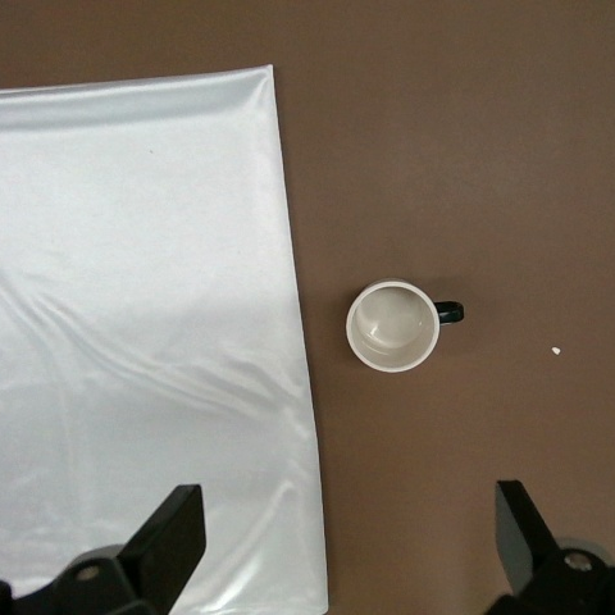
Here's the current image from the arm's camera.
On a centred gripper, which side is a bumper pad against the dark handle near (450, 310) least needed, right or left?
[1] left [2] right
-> 1
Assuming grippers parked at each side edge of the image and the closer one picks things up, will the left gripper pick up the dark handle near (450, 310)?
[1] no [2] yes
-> 1
